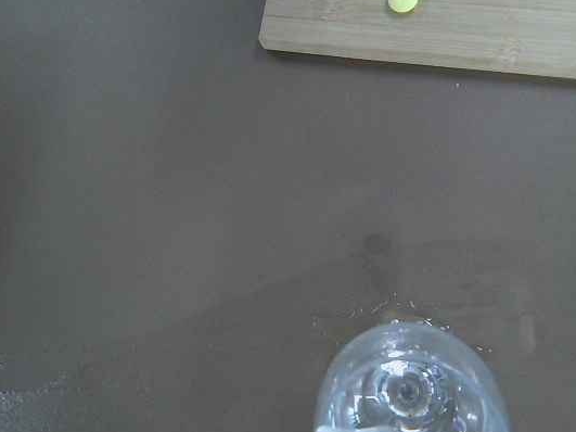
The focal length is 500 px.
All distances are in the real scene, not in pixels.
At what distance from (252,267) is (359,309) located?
0.283 ft

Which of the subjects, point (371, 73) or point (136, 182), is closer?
point (371, 73)

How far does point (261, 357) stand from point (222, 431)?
0.060 m

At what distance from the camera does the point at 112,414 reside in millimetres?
387

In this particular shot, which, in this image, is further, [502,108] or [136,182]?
[136,182]

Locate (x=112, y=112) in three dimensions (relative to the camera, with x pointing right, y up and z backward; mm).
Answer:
(-146, 86, -427)

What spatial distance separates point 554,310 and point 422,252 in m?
0.095

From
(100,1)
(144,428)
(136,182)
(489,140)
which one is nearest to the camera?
(489,140)

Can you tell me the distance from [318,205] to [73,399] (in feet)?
0.796

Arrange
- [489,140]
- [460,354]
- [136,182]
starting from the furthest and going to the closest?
[136,182] > [489,140] > [460,354]

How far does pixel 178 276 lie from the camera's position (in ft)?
1.286

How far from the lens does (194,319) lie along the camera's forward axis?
1.259 feet

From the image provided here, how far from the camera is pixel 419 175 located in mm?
363

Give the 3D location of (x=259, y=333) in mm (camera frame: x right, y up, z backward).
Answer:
(-21, -87, -371)

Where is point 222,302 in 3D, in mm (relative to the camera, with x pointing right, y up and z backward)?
(-49, -65, -381)

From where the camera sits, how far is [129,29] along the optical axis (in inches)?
17.16

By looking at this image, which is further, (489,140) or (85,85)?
(85,85)

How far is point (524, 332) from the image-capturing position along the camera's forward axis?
1.088 ft

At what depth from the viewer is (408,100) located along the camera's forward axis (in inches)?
14.69

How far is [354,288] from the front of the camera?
0.361m

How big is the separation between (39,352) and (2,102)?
8.64 inches

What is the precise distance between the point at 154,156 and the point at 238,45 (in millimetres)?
113

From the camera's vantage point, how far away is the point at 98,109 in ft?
1.413
